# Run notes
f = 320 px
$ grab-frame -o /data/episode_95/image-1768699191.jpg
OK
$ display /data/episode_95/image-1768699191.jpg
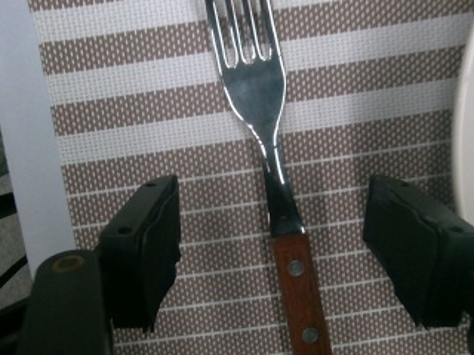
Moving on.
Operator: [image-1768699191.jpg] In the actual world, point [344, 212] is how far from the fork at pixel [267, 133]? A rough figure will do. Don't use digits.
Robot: Four centimetres.
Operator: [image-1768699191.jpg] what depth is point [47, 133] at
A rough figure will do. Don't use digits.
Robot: Twelve centimetres.
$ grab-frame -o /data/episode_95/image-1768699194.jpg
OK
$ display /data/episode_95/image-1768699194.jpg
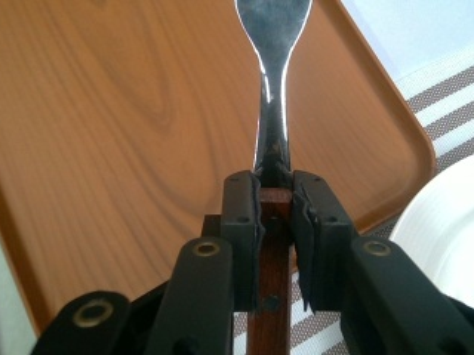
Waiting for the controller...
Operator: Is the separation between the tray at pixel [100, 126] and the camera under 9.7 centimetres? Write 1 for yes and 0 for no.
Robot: 0
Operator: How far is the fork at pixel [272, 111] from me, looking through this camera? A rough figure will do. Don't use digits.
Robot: Ten centimetres.
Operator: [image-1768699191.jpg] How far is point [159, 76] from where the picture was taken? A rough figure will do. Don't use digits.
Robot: Twelve centimetres.
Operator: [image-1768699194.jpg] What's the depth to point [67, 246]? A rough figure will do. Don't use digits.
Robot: Twenty centimetres.
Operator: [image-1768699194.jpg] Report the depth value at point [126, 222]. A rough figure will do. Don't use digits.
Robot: Twenty-one centimetres.
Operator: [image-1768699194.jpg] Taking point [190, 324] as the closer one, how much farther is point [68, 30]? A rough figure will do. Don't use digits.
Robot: Eighteen centimetres.
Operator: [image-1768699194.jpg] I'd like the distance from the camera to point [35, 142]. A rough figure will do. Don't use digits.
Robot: Twenty-two centimetres.
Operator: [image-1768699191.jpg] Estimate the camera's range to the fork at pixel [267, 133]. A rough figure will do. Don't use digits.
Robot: Twelve centimetres.
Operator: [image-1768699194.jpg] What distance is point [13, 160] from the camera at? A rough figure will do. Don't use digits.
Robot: Twenty-one centimetres.
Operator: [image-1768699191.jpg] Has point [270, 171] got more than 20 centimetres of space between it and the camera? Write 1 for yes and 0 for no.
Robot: 0
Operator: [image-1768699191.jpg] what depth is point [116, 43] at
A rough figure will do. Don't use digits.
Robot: Twelve centimetres.
